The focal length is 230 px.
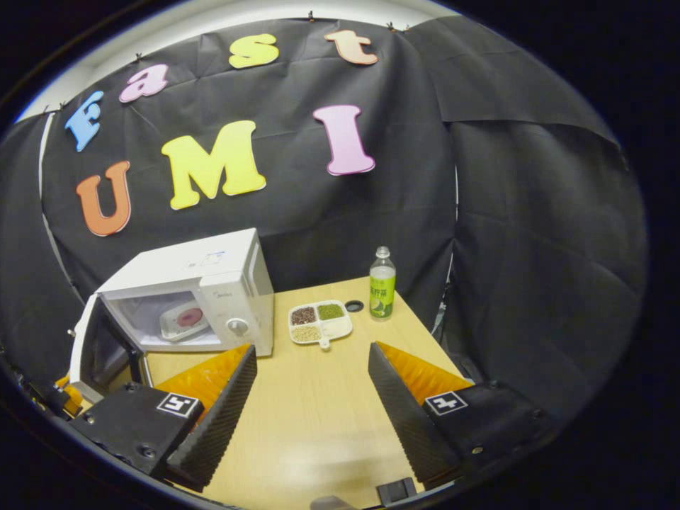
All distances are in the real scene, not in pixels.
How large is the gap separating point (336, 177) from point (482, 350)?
110.1 centimetres

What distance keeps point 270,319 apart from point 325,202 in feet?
1.472

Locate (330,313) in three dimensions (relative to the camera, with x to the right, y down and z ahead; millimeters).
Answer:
(-23, 180, 596)

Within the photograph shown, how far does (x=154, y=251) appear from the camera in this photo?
1.739 feet

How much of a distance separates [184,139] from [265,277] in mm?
608

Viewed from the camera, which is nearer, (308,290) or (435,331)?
(308,290)

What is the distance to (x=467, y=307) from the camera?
93.1 cm

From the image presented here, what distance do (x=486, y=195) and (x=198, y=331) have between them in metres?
1.046

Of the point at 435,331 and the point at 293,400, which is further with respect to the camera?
the point at 435,331

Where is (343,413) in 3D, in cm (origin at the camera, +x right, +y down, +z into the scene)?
(2.1, 32.5, 31.5)

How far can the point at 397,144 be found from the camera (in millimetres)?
705

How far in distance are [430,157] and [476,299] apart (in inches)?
27.55

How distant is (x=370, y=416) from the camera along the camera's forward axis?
0.994 ft

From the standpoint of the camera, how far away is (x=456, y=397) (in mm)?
67

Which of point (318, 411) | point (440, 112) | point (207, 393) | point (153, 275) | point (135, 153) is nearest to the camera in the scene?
point (207, 393)

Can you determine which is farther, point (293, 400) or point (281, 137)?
point (281, 137)

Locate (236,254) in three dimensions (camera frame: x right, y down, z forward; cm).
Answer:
(-22.0, -0.2, 44.6)

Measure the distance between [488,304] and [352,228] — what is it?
2.280ft

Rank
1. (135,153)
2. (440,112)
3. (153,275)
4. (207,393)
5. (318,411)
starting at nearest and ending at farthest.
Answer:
(207,393)
(318,411)
(153,275)
(135,153)
(440,112)

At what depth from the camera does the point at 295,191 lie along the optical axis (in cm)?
69.5

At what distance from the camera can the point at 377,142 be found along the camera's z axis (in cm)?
69.0

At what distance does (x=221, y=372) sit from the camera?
9.2 cm

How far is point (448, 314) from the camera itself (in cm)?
110.1
